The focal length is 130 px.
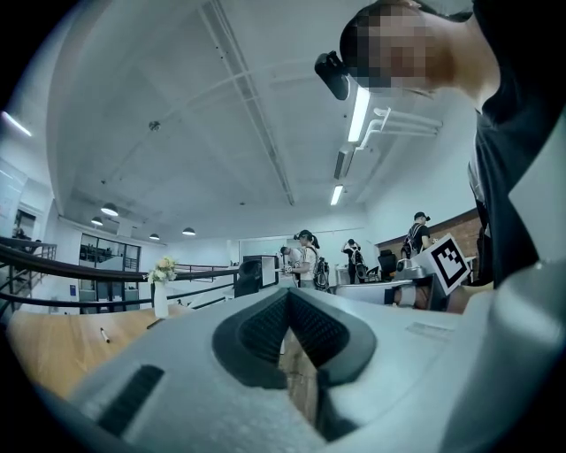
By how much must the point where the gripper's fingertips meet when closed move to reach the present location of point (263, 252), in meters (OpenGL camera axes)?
(-0.936, -1.113, -5.092)

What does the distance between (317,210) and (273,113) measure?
3773 mm

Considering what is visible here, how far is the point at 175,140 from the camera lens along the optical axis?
206.6 cm

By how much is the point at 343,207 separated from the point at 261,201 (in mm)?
3190

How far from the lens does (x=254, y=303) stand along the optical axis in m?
0.082

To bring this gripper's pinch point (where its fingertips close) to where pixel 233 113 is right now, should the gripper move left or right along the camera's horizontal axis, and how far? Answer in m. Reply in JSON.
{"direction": "left", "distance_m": 0.965}

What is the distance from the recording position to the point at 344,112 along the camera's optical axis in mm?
1821

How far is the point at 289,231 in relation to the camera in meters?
5.110

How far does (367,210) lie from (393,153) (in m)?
2.611

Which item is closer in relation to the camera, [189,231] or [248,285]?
[248,285]

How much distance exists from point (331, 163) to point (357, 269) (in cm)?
320.5

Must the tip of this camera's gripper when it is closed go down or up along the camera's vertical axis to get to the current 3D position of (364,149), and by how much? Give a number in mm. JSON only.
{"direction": "up", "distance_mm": 1313}

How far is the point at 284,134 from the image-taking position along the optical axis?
2320 mm

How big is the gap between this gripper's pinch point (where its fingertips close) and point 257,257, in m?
1.935

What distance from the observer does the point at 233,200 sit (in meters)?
4.759

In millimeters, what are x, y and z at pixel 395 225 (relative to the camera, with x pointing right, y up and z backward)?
(3003, -49, -3105)

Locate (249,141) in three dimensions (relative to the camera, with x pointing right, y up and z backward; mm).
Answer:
(-788, 1735, -2495)

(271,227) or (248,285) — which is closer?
(248,285)

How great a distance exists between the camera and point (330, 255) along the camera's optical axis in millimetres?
4680

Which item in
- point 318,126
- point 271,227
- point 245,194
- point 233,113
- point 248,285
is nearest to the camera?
point 248,285

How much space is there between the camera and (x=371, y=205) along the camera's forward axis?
168.78 inches

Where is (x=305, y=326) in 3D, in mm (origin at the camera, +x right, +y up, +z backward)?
(13, -74, -82)

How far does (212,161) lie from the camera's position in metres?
2.869

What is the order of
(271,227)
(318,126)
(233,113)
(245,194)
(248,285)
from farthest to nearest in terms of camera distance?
(271,227), (245,194), (318,126), (233,113), (248,285)

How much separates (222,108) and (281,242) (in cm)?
450.6

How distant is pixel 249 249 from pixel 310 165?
3904 millimetres

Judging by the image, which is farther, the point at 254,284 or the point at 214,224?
the point at 214,224
